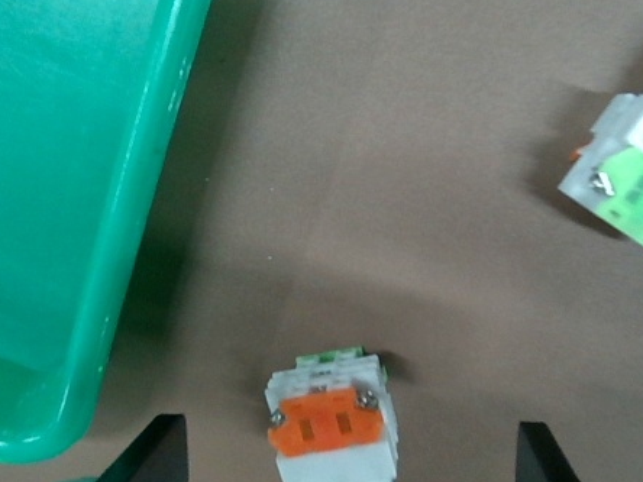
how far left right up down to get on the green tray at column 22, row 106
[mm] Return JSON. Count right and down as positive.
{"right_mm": -105, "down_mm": -104}
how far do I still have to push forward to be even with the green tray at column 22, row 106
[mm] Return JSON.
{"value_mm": 20}
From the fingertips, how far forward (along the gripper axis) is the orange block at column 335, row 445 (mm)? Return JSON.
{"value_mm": 10}
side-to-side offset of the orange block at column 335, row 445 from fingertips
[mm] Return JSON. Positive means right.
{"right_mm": -6}
